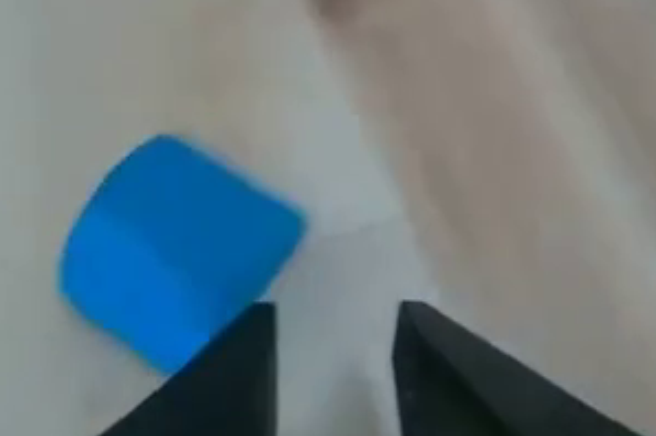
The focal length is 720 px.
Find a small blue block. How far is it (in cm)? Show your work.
Position in the image: (181, 243)
Opposite edges: (114, 334), (230, 170)
Apparent size = √((230 − 114)² + (334 − 170)²) = 201 px
Real size ≈ 3.4 cm
Depth = focal length × real size ÷ apparent size = 720 × 3.4 ÷ 201 = 12.2 cm
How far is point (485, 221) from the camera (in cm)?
13.2
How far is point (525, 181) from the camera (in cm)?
13.5
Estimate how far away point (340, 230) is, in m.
0.131
